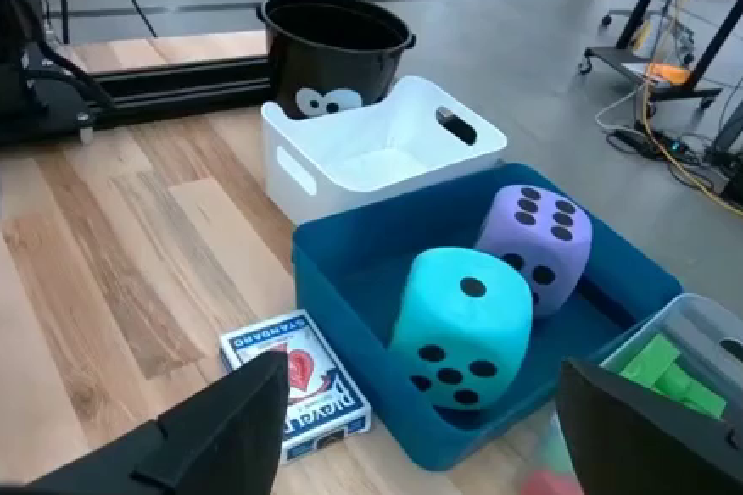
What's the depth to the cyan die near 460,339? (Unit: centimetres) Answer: 33.2 cm.
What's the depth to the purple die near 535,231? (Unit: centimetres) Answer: 40.5 cm.
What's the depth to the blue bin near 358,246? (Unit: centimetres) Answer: 43.9 cm.
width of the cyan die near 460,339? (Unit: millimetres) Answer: 79 mm.
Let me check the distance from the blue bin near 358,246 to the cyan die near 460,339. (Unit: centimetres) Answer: 13.9 cm.
